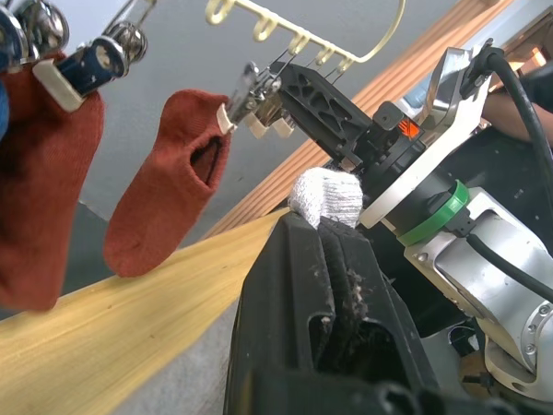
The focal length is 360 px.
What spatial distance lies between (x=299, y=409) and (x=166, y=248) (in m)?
0.308

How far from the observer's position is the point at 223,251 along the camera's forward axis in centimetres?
49.0

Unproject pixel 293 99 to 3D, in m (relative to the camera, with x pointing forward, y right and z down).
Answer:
(0.184, 0.009, -0.055)

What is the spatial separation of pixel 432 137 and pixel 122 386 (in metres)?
0.296

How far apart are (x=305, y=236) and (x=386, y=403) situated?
35 mm

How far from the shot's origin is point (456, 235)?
192 millimetres

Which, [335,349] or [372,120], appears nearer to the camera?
[335,349]

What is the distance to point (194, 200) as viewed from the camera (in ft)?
0.954

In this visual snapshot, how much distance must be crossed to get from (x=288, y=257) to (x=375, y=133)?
4.99 inches

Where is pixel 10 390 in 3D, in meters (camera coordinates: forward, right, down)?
(0.254, -0.186, 0.128)

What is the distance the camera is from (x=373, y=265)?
0.236ft

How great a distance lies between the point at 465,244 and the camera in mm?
194

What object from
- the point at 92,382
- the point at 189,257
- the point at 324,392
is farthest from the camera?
the point at 189,257

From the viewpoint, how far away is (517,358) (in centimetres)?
20.2

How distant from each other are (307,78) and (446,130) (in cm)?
7.2

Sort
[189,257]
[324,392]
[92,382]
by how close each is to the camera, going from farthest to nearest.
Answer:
1. [189,257]
2. [92,382]
3. [324,392]

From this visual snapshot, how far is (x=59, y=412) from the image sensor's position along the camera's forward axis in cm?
26.0

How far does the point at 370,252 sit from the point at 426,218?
0.128 metres

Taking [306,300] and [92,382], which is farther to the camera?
[92,382]

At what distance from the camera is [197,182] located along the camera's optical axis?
0.870 feet

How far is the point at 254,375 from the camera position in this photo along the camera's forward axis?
0.170 ft

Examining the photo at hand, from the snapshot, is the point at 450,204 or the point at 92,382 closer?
the point at 450,204

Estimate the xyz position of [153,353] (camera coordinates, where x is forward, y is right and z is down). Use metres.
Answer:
(0.332, -0.112, 0.133)
